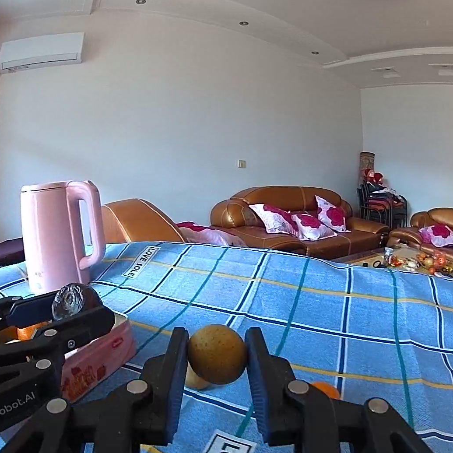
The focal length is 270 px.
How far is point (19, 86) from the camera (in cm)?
148.4
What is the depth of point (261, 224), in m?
2.424
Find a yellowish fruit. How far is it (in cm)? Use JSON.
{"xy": [216, 352], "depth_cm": 10.6}
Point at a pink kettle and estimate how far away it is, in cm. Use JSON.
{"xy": [51, 226], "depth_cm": 42.9}
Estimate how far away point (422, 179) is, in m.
2.946
